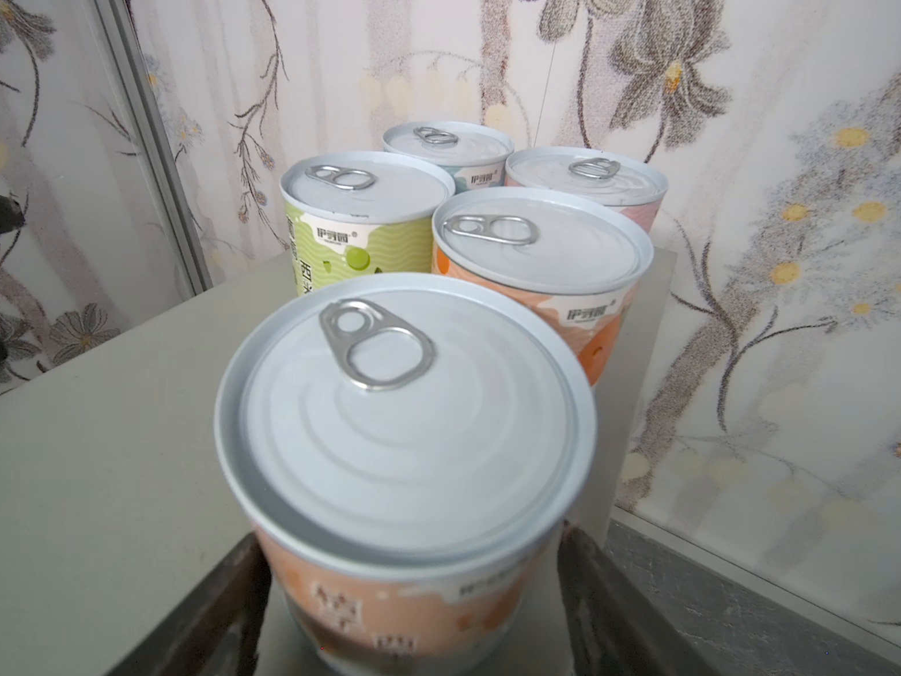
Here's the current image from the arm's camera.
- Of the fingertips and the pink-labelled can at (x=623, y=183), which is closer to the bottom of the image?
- The fingertips.
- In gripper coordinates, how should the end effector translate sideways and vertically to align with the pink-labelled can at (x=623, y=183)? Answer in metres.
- 0.102 metres to the right / 0.063 metres up.
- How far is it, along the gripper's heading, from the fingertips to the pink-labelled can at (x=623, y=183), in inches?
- About 5.2 inches.
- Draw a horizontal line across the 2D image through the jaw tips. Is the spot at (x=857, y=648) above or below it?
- Below.
